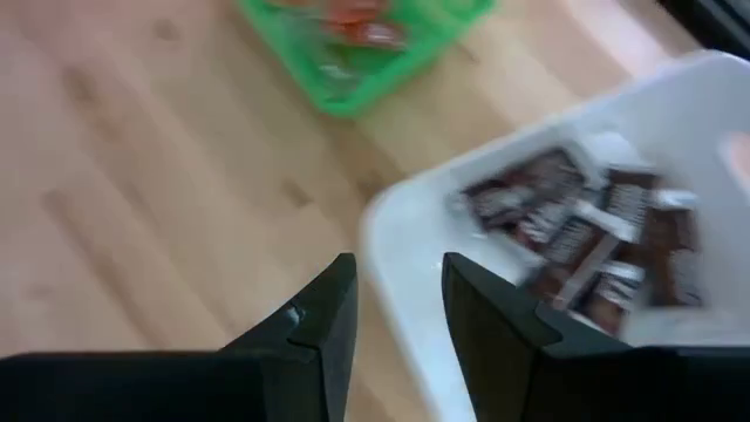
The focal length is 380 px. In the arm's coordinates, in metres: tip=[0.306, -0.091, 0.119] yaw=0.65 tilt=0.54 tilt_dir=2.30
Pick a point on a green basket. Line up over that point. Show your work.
Green basket: pixel (436, 19)
Where the gripper would land: (399, 275)
Error right in the image: about 0.025 m
Error up in the image: about 0.162 m
Image right, in the arm's axes = (cos(yaw), sin(yaw)) = (cos(0.65), sin(0.65)) = (0.796, 0.605)
Image up, in the arm's axes = (-sin(yaw), cos(yaw)) = (-0.605, 0.796)
Move = error right * image right + error up * image up = 0.025 * (0.796, 0.605) + 0.162 * (-0.605, 0.796) = (-0.078, 0.144) m
New position = tip + move = (0.306, -0.091) + (-0.078, 0.144) = (0.228, 0.053) m
Distance to move = sqrt((-0.078)^2 + 0.144^2) = 0.164 m
Lined up to begin with (within 0.02 m)? 0.164 >= 0.02, so no
